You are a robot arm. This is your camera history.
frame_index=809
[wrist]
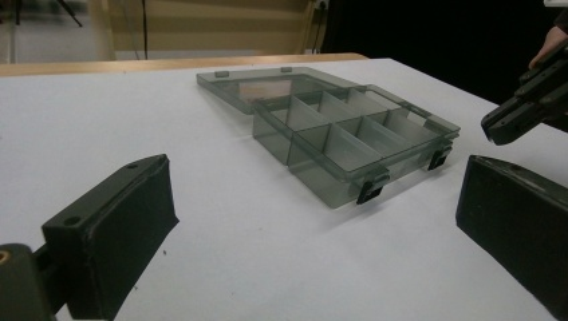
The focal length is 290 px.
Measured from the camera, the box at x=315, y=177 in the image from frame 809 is 24.6 cm away.
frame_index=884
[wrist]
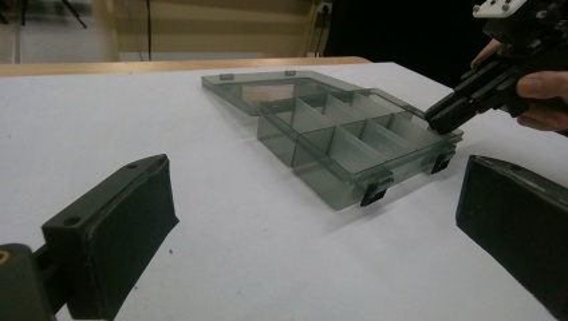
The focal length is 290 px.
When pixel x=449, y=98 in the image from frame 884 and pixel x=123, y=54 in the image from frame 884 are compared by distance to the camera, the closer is pixel x=449, y=98 in the image from frame 884.
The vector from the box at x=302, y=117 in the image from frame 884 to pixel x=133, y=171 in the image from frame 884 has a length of 25.2 cm.
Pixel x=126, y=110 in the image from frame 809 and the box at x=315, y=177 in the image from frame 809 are 21.7 cm apart.
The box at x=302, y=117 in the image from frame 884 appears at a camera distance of 31.5 cm.
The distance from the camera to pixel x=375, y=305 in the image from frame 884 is 18.0 cm.
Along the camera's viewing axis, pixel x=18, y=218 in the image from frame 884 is 18.3 cm out.
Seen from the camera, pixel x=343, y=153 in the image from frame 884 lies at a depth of 27.6 cm.
